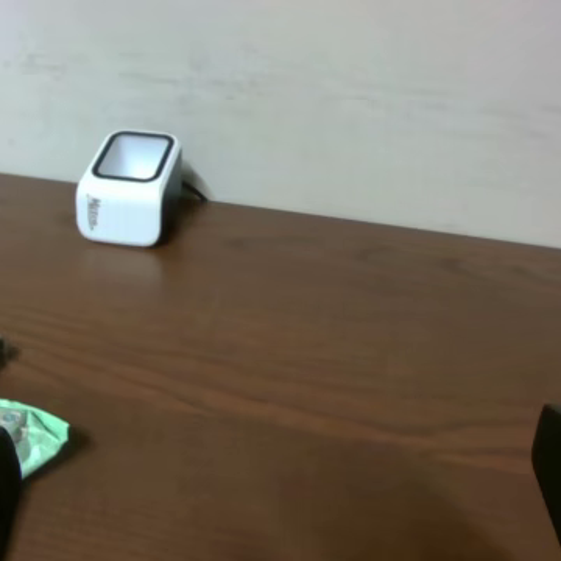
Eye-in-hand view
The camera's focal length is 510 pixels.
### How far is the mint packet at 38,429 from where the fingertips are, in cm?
22.6 cm

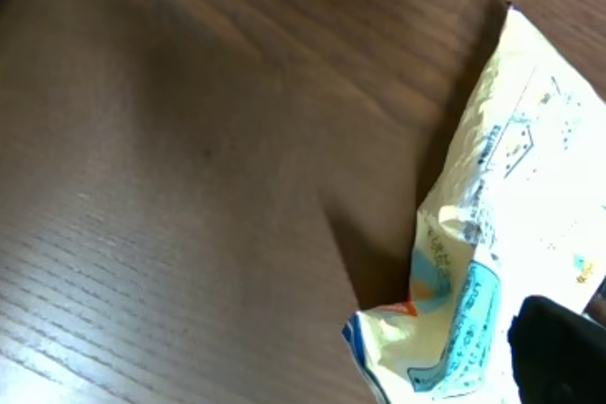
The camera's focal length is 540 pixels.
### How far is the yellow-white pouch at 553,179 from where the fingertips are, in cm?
21.1 cm

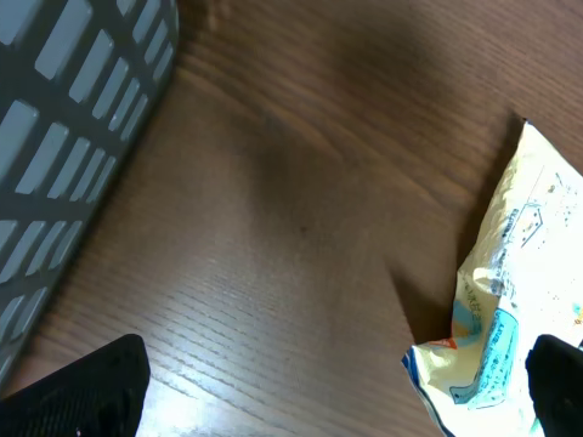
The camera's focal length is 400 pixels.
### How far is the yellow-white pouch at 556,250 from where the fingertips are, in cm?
21.0 cm

